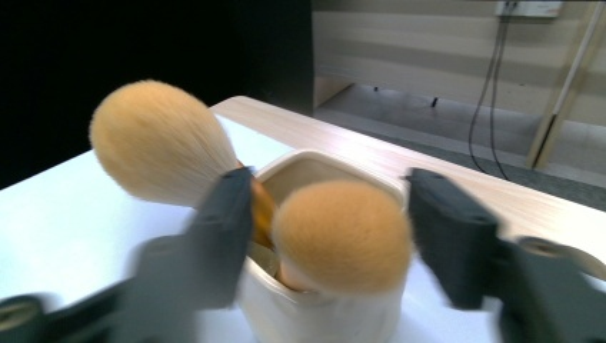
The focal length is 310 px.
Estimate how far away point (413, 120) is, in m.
1.62
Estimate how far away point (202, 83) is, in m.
0.99
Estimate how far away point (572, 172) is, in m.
1.21
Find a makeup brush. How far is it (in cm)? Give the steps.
Position in the image: (163, 147)
Endpoints: (117, 182), (203, 104)
Apparent span = sqrt((203 - 117)^2 + (182 - 104)^2) = 116 px
Real span: about 4.3 cm
Distance from the camera = focal length * real span / apparent span = 310 * 4.3 / 116 = 11.5 cm
